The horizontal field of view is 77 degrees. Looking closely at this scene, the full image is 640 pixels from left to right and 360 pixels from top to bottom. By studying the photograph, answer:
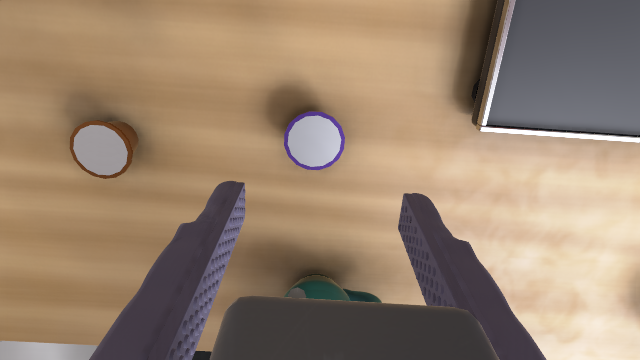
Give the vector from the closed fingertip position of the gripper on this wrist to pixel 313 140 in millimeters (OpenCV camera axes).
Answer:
(-6, -36, 91)

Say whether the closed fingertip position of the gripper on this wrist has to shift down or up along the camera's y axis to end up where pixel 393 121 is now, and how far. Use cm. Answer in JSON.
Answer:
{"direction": "up", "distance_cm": 5.2}

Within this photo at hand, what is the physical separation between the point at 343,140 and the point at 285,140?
38 millimetres

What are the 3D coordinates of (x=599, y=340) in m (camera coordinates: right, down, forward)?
(0.253, 0.145, 0.362)

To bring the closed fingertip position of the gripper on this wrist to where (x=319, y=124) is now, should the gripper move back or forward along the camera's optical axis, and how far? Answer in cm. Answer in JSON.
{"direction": "forward", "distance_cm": 8.7}

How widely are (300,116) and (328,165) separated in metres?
0.04

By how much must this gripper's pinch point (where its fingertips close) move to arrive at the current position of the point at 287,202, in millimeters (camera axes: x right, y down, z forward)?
(-26, 7, 139)

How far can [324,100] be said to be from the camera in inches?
10.95

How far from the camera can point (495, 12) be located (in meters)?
0.25

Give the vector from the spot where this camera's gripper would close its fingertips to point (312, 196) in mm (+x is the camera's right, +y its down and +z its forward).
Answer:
(-7, 2, 138)

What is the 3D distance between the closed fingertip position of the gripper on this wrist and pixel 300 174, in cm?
13.3

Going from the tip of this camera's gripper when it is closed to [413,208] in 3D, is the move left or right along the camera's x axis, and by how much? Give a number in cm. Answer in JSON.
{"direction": "right", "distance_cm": 3.4}

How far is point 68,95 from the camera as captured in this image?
27.6 cm

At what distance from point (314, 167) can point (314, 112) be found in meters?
0.04

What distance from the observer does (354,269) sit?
0.33 meters

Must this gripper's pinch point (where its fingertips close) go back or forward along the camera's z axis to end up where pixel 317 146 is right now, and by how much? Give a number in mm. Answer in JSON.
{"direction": "forward", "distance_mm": 93}

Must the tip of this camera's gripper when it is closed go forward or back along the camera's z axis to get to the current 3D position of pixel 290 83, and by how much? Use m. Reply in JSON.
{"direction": "forward", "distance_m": 0.105}

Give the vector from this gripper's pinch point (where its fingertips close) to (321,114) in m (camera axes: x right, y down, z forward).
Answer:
(0.000, -0.052, 0.085)

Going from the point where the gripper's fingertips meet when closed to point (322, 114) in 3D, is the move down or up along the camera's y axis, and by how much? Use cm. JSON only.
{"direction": "up", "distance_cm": 5.2}

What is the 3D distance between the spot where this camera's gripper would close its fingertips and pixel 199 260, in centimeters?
6.8
